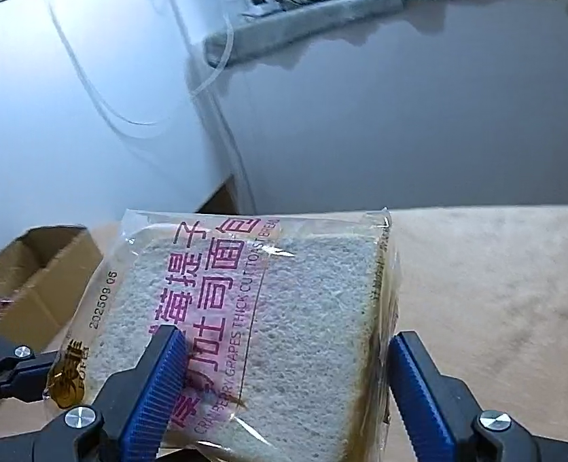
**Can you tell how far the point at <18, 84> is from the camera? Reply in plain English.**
Relative to the camera, the point at <18, 84> sits at a depth of 0.493 metres.

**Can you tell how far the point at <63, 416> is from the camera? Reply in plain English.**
Relative to the camera, the point at <63, 416> sits at a depth of 0.072 metres.

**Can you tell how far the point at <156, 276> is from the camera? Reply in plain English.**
Relative to the camera, the point at <156, 276> sits at a depth of 0.139 metres.

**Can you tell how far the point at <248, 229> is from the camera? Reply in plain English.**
Relative to the camera, the point at <248, 229> sits at a depth of 0.137 metres.

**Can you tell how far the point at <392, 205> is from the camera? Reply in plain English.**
Relative to the camera, the point at <392, 205> sits at a depth of 0.851 metres.

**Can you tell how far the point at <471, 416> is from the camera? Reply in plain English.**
Relative to the camera, the point at <471, 416> sits at a depth of 0.076 metres.

